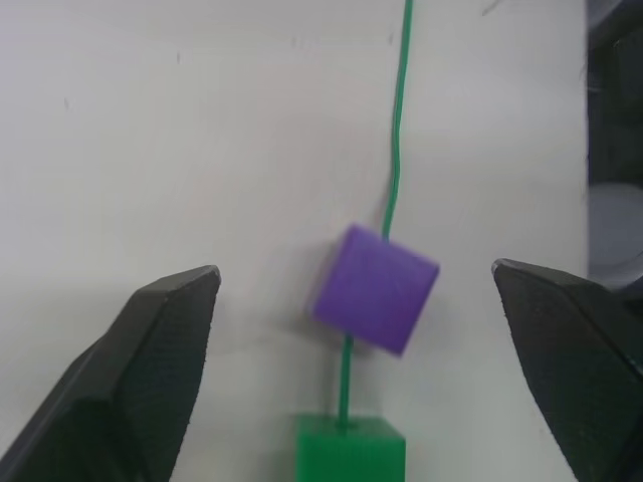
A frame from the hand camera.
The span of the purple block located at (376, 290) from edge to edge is 2.4 cm.
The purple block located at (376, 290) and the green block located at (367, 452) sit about 3.8 cm from each other.
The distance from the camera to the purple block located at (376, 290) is 9.7 cm.
